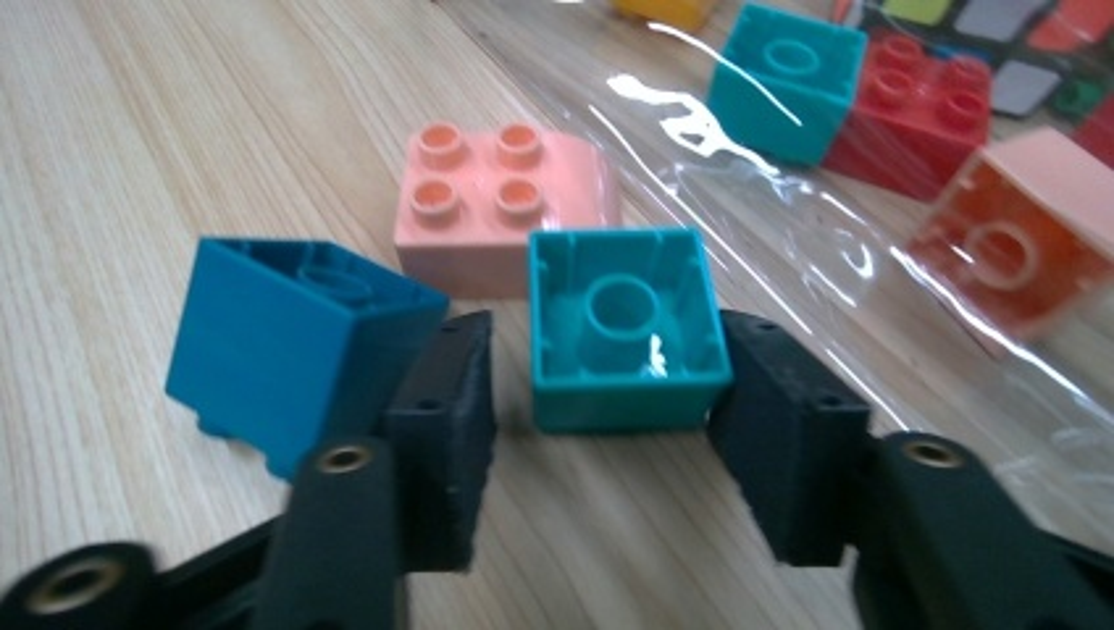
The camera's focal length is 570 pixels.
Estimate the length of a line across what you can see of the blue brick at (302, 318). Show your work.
Real size ≈ 4.1 cm
Edge pixels: (243, 443), (337, 246)
Apparent size = √((337 − 243)² + (443 − 246)²) = 218 px
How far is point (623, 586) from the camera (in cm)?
9.4
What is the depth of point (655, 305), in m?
0.086
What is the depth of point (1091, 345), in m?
0.120
